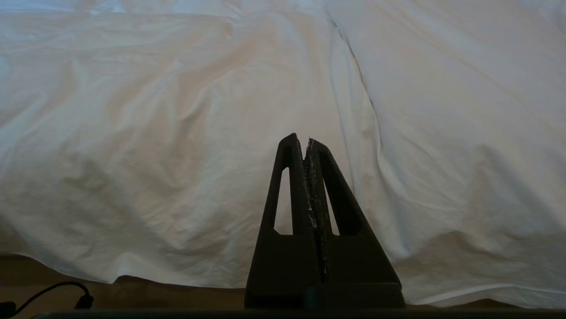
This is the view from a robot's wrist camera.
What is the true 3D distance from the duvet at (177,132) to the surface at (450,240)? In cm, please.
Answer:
They're about 36.7 cm apart.
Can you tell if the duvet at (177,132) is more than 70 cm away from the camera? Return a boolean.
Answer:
false
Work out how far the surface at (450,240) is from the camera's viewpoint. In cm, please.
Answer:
Roughly 35.3 cm from the viewpoint.
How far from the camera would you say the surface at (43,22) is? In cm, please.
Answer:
54.3 cm, roughly.
